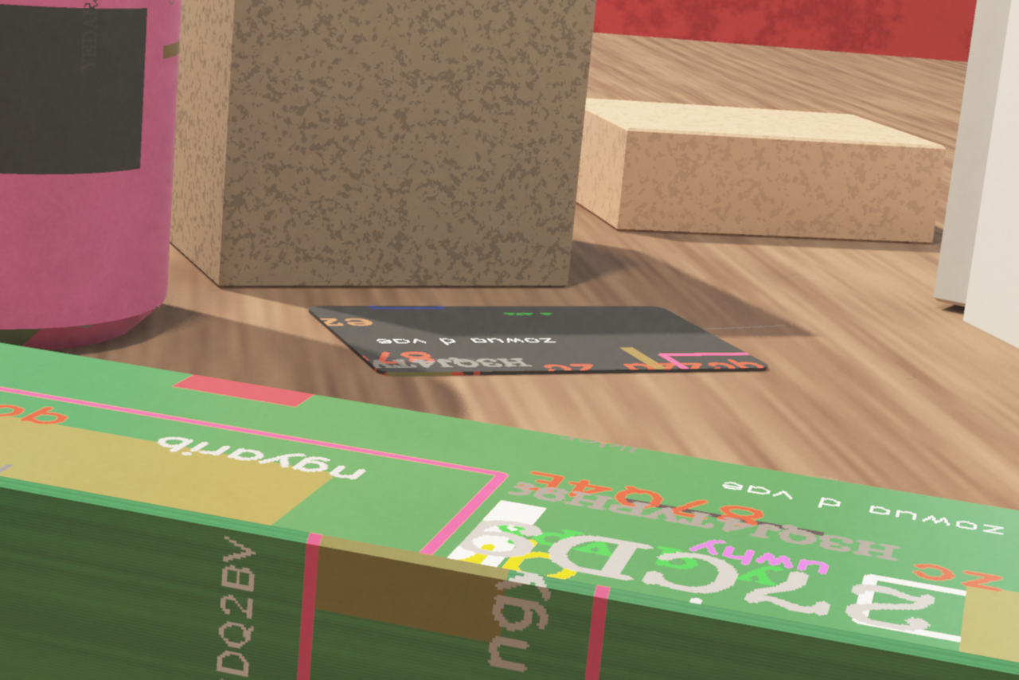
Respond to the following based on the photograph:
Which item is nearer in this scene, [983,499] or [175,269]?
[983,499]

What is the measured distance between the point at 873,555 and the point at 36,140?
0.684 feet

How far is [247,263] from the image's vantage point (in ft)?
1.407

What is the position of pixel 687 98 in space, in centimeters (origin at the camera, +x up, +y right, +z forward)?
(11.4, 8.4, 90.3)

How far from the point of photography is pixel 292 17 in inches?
16.48

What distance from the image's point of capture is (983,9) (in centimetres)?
45.9

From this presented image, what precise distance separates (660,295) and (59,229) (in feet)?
0.535

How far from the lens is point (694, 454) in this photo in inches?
13.25

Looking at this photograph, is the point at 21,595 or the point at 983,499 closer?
the point at 21,595

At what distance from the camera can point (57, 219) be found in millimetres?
353

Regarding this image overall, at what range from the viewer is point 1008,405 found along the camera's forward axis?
39.0 cm

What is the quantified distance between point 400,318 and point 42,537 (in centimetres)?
22.9

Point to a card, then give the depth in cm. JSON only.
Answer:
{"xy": [529, 340], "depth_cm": 40.4}

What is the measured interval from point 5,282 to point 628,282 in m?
0.175

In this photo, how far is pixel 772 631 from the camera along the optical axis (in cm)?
16.8

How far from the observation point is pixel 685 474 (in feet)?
0.681

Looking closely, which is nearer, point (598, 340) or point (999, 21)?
point (598, 340)

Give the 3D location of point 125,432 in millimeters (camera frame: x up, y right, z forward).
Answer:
(-10, -41, 204)
